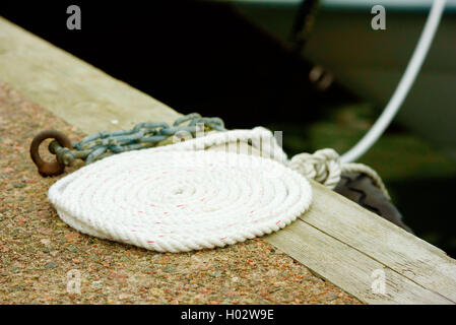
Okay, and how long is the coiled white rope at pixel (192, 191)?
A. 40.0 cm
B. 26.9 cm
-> A. 40.0 cm
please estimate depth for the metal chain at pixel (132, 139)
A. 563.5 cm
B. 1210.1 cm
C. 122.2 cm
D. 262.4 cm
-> C. 122.2 cm
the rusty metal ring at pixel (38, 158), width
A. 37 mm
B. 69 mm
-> B. 69 mm
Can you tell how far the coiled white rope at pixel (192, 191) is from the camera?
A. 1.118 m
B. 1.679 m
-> A. 1.118 m
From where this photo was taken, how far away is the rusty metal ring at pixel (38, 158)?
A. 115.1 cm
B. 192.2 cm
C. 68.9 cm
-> A. 115.1 cm
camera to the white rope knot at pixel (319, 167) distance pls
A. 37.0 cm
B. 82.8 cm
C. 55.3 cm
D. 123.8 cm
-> D. 123.8 cm
